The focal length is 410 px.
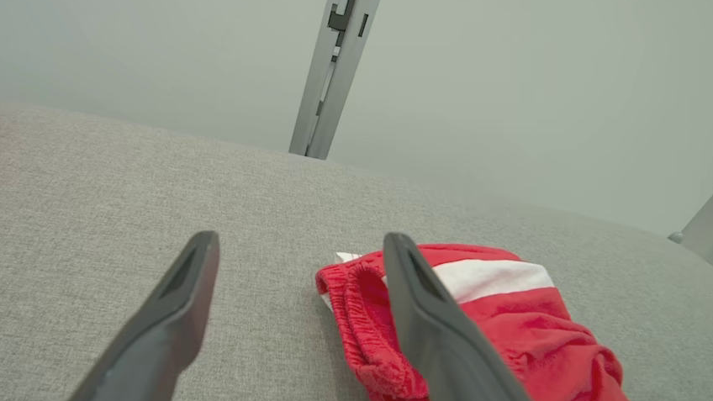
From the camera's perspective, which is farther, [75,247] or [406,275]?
[75,247]

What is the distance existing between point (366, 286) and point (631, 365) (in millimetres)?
222

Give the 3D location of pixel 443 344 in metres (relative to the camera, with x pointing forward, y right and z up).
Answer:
(0.075, 0.015, -0.026)

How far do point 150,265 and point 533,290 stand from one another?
0.24 meters

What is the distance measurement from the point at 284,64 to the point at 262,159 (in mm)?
330

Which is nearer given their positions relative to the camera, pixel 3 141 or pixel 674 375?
pixel 3 141

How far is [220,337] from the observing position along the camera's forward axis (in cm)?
20.5

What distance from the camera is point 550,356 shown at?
20.8cm

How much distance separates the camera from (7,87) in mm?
581

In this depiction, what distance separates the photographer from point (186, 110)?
2.217 ft

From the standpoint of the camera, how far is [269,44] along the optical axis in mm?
657

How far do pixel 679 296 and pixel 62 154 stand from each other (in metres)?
0.60

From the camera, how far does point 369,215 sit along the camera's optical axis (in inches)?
14.54

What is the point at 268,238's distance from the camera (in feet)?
0.95

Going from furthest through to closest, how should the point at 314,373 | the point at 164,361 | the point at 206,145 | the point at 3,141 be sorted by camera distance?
the point at 206,145 > the point at 3,141 > the point at 314,373 > the point at 164,361

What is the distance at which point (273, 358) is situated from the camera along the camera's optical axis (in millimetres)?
207

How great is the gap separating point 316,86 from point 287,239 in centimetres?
47.8

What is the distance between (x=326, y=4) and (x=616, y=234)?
0.52 meters

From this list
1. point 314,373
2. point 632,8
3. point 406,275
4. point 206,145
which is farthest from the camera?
point 632,8

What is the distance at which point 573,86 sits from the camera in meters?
0.83

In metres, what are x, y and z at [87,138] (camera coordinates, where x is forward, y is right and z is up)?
(0.333, -0.239, 0.058)

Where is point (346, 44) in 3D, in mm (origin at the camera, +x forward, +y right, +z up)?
(694, -18, 258)
